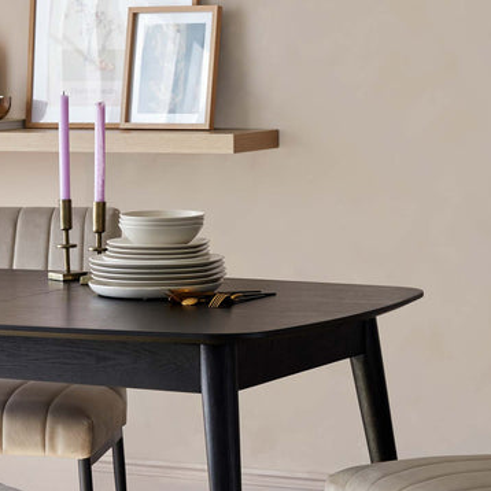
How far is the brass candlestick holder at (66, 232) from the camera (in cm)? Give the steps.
Opposite edges: (69, 199), (55, 282)
Real span ≈ 18.4 cm
Span in pixels = √((69 − 55)² + (282 − 199)²) = 84 px
Focal length ≈ 2220 px
Distance from the camera = focal length × real span ÷ span in pixels = 2220 × 18.4 ÷ 84 = 486.3 cm
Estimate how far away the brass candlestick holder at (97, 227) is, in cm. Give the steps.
Opposite edges: (100, 200), (97, 254)
Real span ≈ 11.3 cm
Span in pixels = √((100 − 97)² + (254 − 200)²) = 54 px
Distance from the camera = focal length × real span ÷ span in pixels = 2220 × 11.3 ÷ 54 = 464.6 cm
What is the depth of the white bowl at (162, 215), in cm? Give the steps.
Opposite edges: (121, 215), (204, 215)
Real span ≈ 16.1 cm
Span in pixels = 204 − 121 = 83 px
Distance from the camera = focal length × real span ÷ span in pixels = 2220 × 16.1 ÷ 83 = 430.6 cm
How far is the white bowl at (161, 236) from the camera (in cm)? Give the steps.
Opposite edges: (122, 234), (201, 231)
Real span ≈ 15.4 cm
Span in pixels = √((201 − 122)² + (234 − 231)²) = 79 px
Distance from the camera = focal length × real span ÷ span in pixels = 2220 × 15.4 ÷ 79 = 432.8 cm
